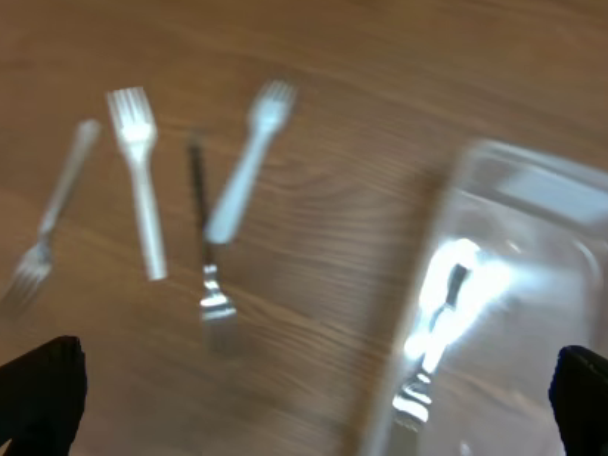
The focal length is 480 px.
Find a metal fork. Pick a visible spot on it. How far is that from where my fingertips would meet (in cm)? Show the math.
Where the fingertips would meet: pixel (316, 361), depth ≈ 9.5 cm
Metal fork: pixel (33, 269), depth ≈ 40.5 cm
Ahead = object depth - fingertip depth = 40.5 - 9.5 = 31.0 cm
Right of the fingertips ≈ -24.5 cm
Down from the fingertips ≈ 3.2 cm
Straight-line distance = √(ahead² + right² + down²) = √(31.0² + (-24.5)² + 3.2²) = 39.6 cm
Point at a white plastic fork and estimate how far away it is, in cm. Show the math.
Position in the image: (132, 114)
Edge pixels: (125, 89), (165, 259)
Span in the image = √((165 - 125)² + (259 - 89)²) = 175 px
Actual span ≈ 16.2 cm
Distance = focal length · actual span / span in the image = 480 · 16.2 / 175 = 44.4 cm
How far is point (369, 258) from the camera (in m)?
0.418
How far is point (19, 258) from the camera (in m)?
0.407
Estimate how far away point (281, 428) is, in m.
0.386
